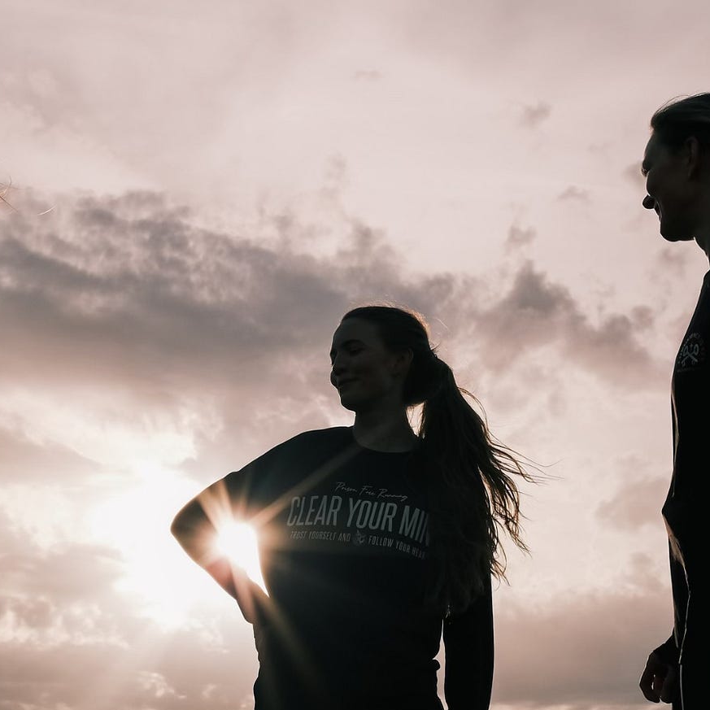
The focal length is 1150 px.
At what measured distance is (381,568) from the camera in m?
4.82

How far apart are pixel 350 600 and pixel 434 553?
437mm

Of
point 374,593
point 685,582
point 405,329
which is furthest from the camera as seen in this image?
point 405,329

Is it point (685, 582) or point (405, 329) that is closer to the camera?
point (685, 582)

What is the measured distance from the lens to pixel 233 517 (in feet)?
17.3

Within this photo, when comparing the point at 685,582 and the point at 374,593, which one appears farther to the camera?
the point at 374,593

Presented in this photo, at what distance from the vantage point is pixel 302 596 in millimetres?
4820

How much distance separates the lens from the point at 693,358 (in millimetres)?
3651

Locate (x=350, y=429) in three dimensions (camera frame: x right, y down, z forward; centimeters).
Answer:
(-2, 35, 540)

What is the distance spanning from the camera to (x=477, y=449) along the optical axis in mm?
5512

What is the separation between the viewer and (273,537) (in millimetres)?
5044

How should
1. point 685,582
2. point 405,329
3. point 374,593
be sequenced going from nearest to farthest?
point 685,582, point 374,593, point 405,329

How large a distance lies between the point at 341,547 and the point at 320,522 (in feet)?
0.51

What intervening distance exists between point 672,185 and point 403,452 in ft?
6.29

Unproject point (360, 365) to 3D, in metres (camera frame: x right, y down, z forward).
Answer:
(0.03, 0.05, 5.46)

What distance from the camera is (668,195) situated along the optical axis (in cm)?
394

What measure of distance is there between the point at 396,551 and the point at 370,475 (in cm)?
39

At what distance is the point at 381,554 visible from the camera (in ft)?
15.9

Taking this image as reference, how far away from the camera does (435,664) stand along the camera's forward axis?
483 cm

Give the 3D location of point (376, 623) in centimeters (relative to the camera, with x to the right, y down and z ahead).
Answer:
(9, 108, 469)

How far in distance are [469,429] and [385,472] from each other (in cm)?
60

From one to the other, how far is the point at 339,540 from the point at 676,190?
2.01 metres
